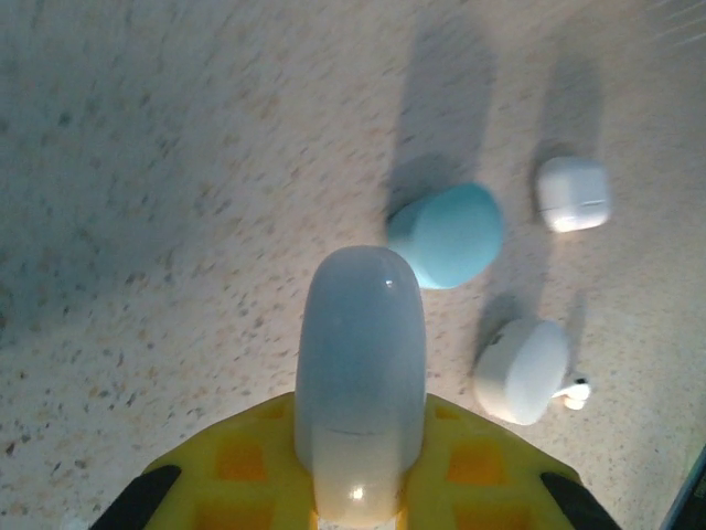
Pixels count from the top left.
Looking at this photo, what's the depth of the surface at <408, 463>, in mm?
approx. 62 mm
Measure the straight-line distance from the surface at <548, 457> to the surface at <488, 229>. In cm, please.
approx. 14.2 cm
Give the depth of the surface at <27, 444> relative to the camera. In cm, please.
approx. 12.3 cm
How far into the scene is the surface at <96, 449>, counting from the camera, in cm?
approx. 13.2 cm
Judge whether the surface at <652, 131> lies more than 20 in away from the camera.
no
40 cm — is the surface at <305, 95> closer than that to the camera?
yes
